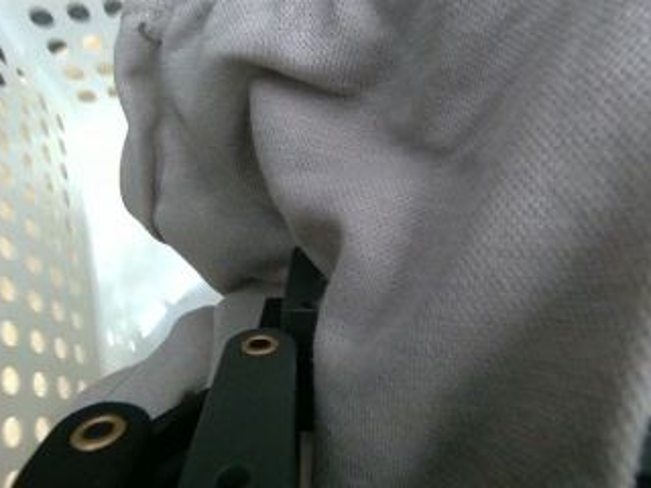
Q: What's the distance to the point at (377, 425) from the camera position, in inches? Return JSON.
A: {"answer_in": 2.7}
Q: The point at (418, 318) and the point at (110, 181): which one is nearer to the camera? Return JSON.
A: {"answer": "point at (418, 318)"}
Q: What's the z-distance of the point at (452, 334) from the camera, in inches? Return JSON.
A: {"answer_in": 2.4}
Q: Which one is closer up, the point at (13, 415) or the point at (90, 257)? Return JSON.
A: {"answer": "point at (13, 415)"}
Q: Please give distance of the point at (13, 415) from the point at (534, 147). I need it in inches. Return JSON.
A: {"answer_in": 6.2}
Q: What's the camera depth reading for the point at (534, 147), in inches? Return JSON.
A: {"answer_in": 2.1}
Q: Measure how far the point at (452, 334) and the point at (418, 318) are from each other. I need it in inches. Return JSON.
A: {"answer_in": 0.2}
